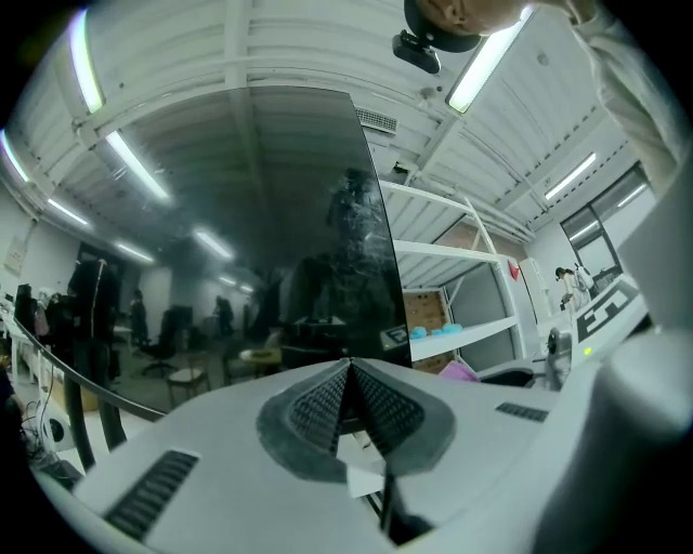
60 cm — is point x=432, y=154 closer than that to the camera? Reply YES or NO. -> NO
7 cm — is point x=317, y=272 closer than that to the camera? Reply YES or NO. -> NO
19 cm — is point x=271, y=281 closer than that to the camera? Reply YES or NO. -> YES
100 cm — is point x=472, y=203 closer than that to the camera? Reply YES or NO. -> NO
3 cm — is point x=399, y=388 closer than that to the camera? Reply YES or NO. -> NO
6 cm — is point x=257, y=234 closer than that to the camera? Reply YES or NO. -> NO
